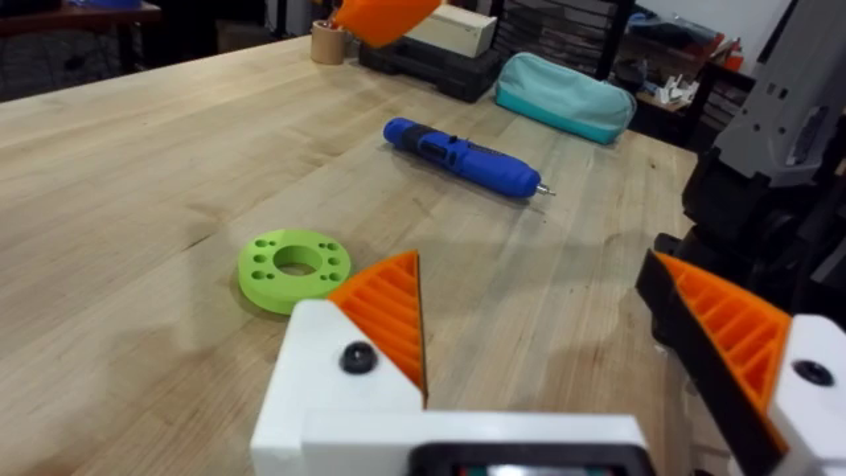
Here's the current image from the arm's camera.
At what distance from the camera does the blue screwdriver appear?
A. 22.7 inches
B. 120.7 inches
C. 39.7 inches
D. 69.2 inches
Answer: A
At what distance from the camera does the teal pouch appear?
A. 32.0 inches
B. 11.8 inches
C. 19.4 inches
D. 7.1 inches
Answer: A
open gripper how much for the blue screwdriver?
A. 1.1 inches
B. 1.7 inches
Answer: B
